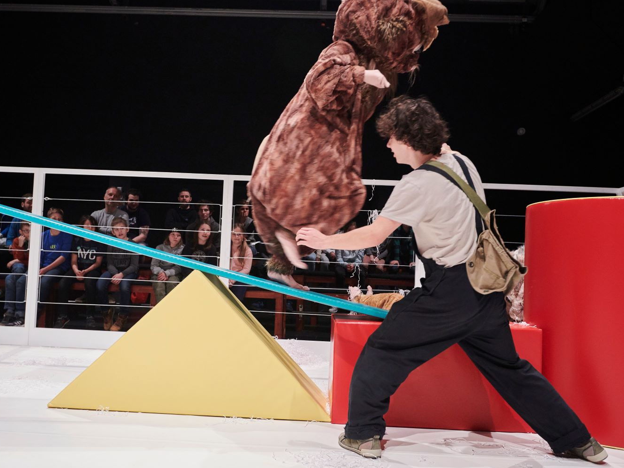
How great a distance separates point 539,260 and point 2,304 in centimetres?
450

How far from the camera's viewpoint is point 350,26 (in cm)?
275

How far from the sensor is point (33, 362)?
2.64 meters

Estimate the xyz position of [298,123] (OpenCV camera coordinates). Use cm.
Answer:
(-7, -60, 281)

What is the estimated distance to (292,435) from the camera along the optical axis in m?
1.69

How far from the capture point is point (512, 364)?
161 cm

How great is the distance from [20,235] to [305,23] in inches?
105

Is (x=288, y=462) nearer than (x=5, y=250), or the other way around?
(x=288, y=462)

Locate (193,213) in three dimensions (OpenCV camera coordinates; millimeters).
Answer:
(-869, -152, 3695)

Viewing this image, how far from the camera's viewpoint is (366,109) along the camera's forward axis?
2.84 m

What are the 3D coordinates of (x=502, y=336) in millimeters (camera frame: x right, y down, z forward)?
(579, 313, 1591)

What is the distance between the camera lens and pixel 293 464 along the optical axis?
1.43 metres

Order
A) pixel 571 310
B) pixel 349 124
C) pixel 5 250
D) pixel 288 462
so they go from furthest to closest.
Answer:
pixel 5 250 → pixel 349 124 → pixel 571 310 → pixel 288 462

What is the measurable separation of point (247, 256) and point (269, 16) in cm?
191

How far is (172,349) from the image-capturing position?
187cm

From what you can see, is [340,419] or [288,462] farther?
[340,419]

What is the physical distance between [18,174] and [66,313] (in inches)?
69.9

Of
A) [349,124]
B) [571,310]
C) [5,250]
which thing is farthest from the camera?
[5,250]

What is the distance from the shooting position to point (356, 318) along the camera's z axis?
196 centimetres

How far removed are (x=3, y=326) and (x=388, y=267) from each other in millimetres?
2525

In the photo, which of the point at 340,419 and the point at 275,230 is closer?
the point at 340,419

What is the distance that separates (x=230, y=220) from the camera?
3.22 metres

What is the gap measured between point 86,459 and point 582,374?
5.10 ft
